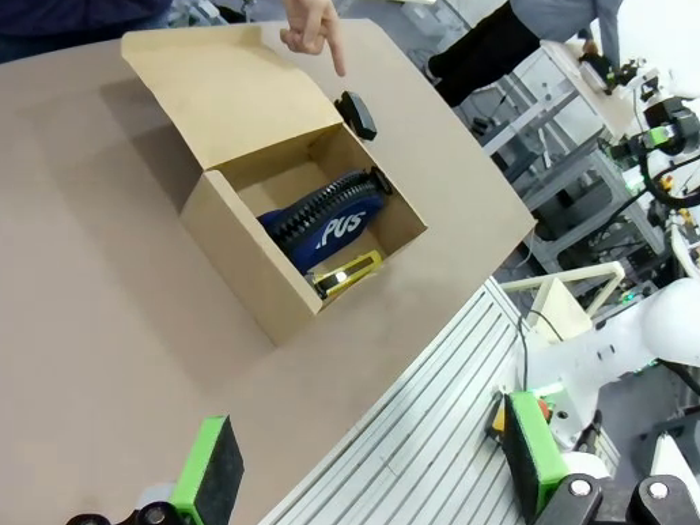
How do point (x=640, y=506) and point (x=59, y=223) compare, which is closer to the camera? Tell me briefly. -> Comparing point (x=640, y=506) with point (x=59, y=223), the nearer to the camera is point (x=640, y=506).
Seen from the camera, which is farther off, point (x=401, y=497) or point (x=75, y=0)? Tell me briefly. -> Between point (x=401, y=497) and point (x=75, y=0), the more distant from the lens is point (x=401, y=497).
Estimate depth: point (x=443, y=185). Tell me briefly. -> The estimated depth of point (x=443, y=185) from the camera is 34.0 inches.
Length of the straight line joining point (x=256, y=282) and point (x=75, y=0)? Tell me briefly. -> The straight-line distance between point (x=256, y=282) and point (x=75, y=0) is 17.9 inches.
